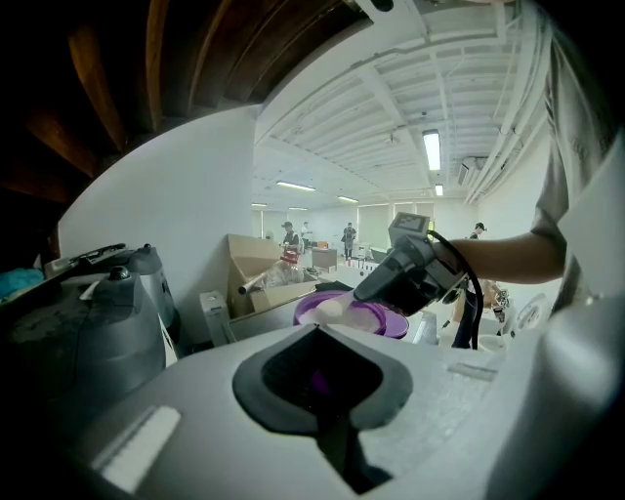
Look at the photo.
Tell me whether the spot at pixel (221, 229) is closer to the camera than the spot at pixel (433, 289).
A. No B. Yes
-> A. No
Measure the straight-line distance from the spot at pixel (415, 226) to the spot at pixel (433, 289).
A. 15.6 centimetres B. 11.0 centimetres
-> B. 11.0 centimetres
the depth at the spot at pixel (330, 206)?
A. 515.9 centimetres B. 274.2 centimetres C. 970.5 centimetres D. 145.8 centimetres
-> A. 515.9 centimetres
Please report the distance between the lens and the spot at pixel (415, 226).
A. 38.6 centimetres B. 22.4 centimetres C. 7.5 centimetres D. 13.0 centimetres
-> B. 22.4 centimetres
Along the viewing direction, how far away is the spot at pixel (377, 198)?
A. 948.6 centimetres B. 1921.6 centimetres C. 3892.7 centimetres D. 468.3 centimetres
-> D. 468.3 centimetres
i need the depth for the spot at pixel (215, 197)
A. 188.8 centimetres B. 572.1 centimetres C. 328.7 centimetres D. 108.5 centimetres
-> D. 108.5 centimetres
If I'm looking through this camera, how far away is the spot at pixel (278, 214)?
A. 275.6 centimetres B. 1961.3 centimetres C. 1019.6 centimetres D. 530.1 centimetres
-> D. 530.1 centimetres
